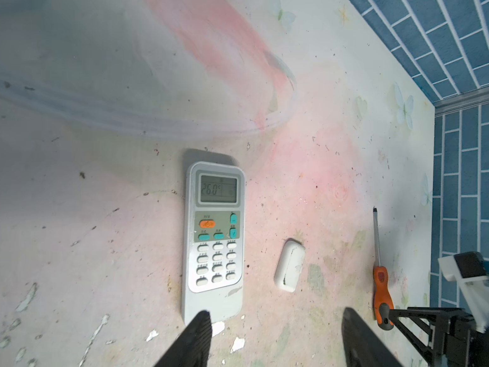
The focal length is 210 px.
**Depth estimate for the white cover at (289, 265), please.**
The estimated depth of the white cover from the camera is 10.0 in.

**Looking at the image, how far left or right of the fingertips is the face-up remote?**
With respect to the gripper tips, the lateral displacement of the face-up remote is 2.1 in left.

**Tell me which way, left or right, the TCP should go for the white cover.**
To bring the tool in line with the white cover, nudge it right.

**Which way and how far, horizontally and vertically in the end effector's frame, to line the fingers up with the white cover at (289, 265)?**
The sideways and vertical offset from the gripper's axis to the white cover at (289, 265) is 0.8 in right and 3.8 in down.

